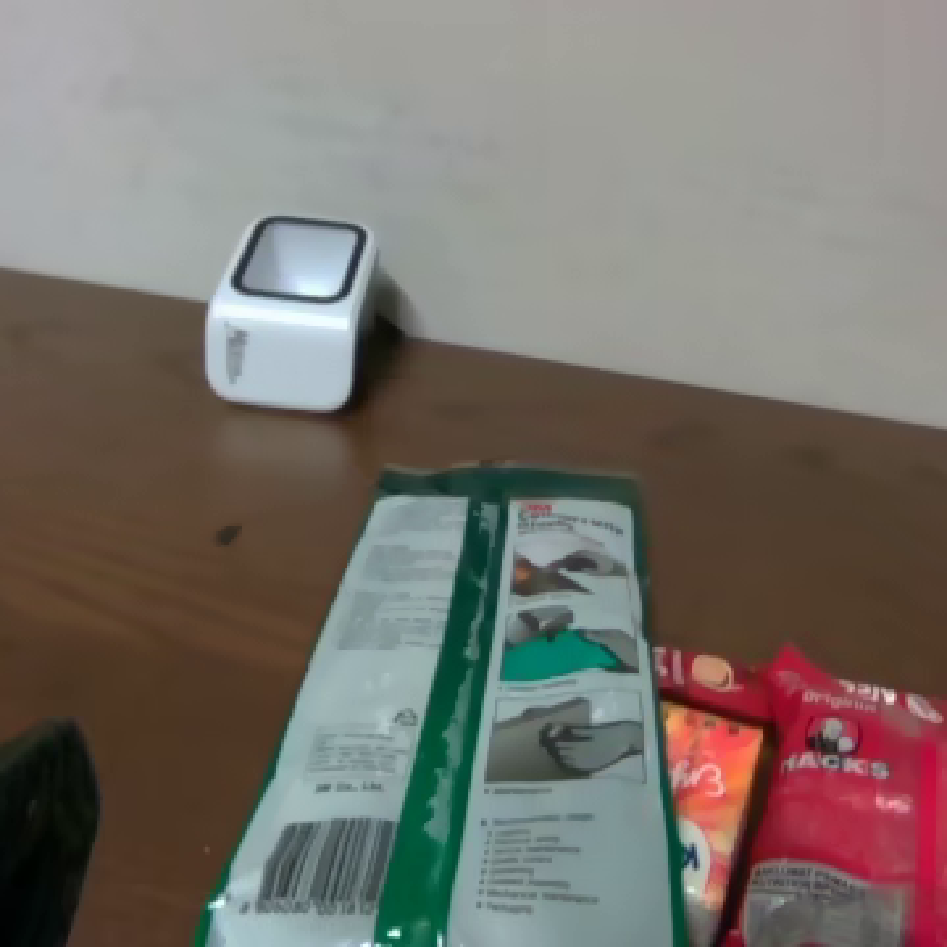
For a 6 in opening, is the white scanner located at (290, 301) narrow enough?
yep
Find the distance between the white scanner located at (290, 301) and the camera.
Maybe 19.7 in.
